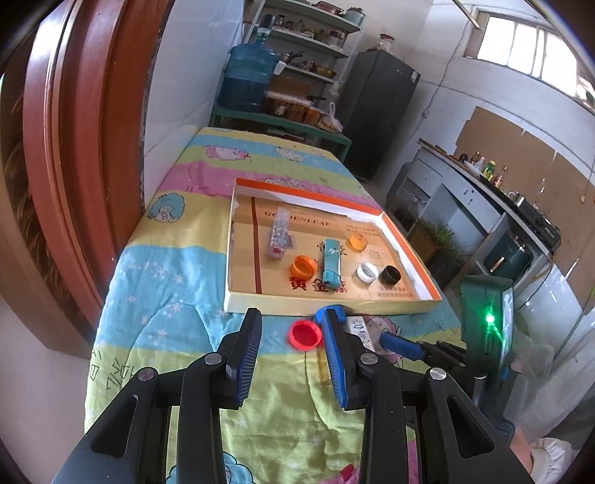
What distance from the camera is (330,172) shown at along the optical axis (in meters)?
0.625

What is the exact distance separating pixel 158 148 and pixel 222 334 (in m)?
0.293

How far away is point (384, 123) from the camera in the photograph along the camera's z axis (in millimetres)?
1993

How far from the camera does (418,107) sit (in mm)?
1867

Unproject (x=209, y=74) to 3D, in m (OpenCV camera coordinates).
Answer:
(-0.266, -0.574, 0.526)

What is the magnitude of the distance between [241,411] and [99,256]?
24.6cm

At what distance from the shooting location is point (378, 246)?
0.387m

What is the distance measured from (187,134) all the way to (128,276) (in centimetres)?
45.0

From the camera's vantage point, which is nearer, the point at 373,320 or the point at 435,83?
the point at 373,320

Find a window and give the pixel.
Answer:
[528, 55]

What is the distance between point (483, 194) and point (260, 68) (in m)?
1.388

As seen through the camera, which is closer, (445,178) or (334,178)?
(334,178)

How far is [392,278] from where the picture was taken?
31.6cm

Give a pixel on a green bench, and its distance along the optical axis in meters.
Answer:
(278, 121), 1.074 meters

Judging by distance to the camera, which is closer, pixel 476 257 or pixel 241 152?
pixel 241 152

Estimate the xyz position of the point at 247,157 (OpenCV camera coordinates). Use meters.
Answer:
(-0.111, -0.238, 0.520)

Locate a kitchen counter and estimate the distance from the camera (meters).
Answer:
(483, 182), 0.904 meters

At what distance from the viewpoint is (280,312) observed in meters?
0.222

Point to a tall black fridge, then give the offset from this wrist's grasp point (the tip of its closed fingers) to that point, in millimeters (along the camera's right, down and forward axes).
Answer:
(380,112), offset (890, -1492, 1766)

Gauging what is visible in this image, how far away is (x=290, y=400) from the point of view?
16.6 cm

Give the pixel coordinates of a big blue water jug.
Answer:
(250, 78)

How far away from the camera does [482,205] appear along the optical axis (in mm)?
940
